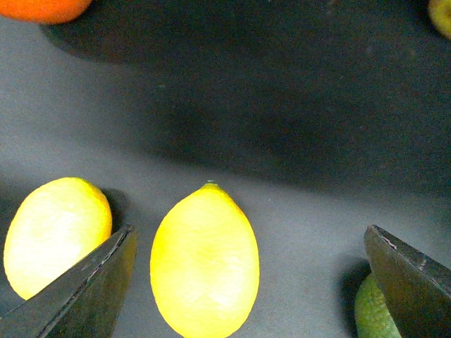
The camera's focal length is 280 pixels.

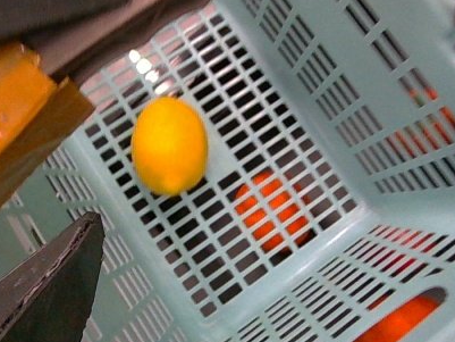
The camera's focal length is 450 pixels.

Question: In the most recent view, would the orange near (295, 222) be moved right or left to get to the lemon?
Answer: Left.

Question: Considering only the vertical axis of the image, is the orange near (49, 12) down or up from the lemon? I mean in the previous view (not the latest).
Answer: Up.

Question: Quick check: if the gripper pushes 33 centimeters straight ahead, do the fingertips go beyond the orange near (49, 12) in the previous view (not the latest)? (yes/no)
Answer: Yes.

